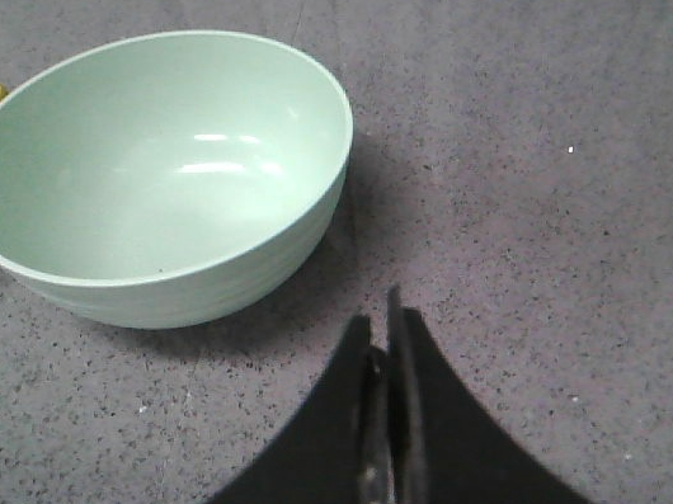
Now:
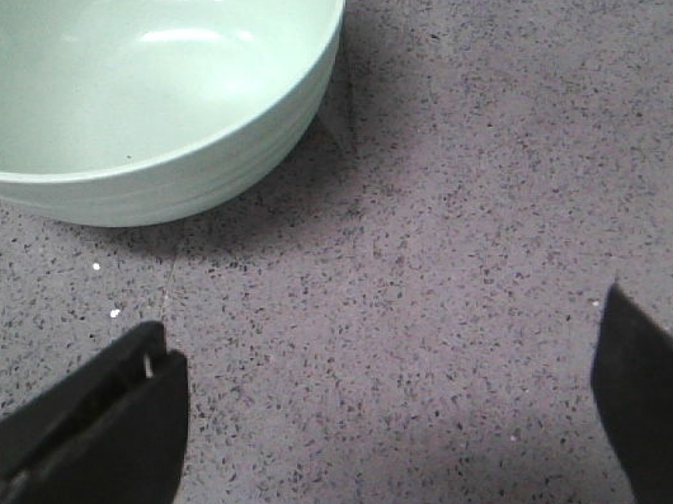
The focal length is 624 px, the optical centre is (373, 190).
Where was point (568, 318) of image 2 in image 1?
[550, 412]
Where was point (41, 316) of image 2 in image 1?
[75, 412]
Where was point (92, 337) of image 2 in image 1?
[120, 431]
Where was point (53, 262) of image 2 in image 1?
[89, 363]
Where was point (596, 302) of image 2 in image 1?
[575, 398]
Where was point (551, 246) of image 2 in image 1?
[534, 348]
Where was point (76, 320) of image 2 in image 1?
[107, 416]
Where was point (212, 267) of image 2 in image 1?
[230, 367]
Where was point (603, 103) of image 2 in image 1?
[575, 223]
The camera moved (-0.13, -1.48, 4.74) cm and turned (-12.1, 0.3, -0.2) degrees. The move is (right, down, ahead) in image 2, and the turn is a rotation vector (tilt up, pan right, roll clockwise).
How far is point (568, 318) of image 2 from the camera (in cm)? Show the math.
In image 1: (550, 412)
Lens distortion: small
With the camera's turn undone = (550, 412) rotated by (12.1, -0.3, 0.2) degrees = (537, 272)
Disparity in y = 272 − 318 = -46 px
Pixels from centre = 272 − 190 = 82 px
Depth = (focal length × move down − pixels from centre × move ahead) / disparity = (624 × (-1.48) − 82 × 4.74) / (-46) = (-923.52 − 388.68) / (-46) = -1312.2 / (-46) = 28.5 cm
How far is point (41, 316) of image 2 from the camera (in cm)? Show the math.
In image 1: (75, 412)
Lens distortion: small
With the camera's turn undone = (75, 412) rotated by (12.1, -0.3, 0.2) degrees = (85, 271)
Disparity in y = 271 − 316 = -45 px
Pixels from centre = 271 − 190 = 81 px
Depth = (focal length × move down − pixels from centre × move ahead) / disparity = (624 × (-1.48) − 81 × 4.74) / (-45) = (-923.52 − 383.94) / (-45) = -1307.46 / (-45) = 29.1 cm
